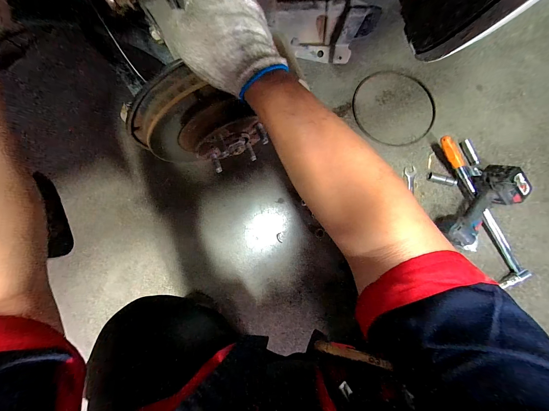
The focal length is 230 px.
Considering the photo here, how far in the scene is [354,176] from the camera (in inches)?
8.45

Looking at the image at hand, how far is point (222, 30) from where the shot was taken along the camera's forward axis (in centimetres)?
21.6

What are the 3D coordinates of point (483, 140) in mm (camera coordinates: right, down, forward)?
(626, -196, 695)

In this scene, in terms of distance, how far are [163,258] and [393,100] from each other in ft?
2.853

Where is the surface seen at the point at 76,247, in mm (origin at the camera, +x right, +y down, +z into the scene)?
(-596, 128, 698)

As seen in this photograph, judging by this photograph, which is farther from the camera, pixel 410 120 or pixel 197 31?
pixel 410 120

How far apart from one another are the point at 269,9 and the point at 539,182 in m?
0.954

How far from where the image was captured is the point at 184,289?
70.1 cm

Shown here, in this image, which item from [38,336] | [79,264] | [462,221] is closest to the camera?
[38,336]

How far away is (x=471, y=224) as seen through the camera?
0.629 meters

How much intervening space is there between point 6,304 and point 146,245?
0.557 meters

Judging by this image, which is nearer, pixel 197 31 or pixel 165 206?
pixel 197 31

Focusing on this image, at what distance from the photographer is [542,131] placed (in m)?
0.711

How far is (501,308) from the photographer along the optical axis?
165 millimetres

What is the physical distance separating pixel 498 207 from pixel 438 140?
0.904ft

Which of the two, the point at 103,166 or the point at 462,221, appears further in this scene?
the point at 103,166

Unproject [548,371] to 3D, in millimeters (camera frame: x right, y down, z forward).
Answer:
(165, 100, 139)

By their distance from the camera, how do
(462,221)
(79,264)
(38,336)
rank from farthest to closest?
(79,264)
(462,221)
(38,336)

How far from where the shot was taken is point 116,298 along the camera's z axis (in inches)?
27.57

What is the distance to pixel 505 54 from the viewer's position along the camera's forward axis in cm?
71.3

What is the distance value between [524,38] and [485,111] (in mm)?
227

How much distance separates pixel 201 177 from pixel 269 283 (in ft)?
1.273

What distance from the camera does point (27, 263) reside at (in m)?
0.205
